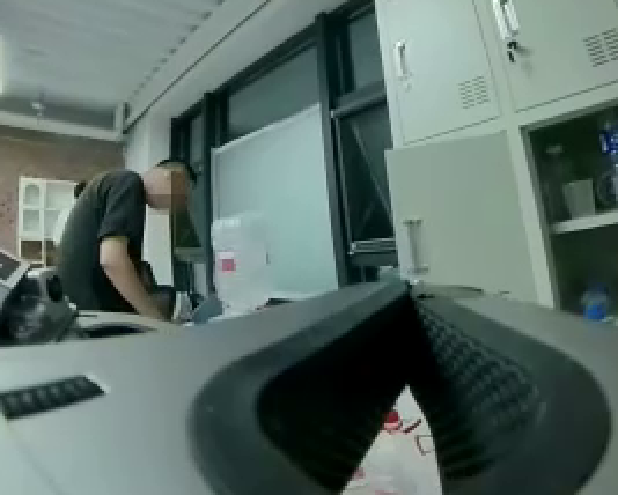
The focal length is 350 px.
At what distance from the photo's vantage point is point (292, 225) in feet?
8.53

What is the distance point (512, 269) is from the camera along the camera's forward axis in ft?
2.08

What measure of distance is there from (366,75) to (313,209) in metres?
0.96

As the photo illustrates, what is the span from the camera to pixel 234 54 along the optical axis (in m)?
2.64

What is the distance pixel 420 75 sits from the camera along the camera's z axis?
74.4 centimetres

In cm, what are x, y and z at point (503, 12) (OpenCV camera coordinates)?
(40.5, -48.4, 54.7)

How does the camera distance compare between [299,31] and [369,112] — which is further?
[299,31]

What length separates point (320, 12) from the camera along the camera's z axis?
79.28 inches

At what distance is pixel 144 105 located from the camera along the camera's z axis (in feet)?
12.89

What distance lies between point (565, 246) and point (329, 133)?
1.50 metres

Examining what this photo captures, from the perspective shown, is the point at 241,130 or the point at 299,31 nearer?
the point at 299,31

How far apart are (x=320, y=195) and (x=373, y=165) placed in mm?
471

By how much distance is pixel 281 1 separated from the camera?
1922 mm

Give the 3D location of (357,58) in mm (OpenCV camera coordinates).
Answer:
(273, -1195, 2025)

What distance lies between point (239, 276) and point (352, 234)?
2.183 feet

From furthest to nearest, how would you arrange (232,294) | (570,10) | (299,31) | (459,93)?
(299,31), (232,294), (459,93), (570,10)

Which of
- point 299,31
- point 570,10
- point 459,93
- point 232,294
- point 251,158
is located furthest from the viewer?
point 251,158

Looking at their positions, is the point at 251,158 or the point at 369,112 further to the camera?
the point at 251,158

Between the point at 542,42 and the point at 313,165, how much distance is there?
6.247 feet

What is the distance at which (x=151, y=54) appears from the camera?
3.09 m

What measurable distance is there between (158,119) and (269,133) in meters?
2.16

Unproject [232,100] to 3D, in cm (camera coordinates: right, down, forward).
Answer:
(-80.8, -138.3, 332.4)

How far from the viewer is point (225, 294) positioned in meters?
1.87
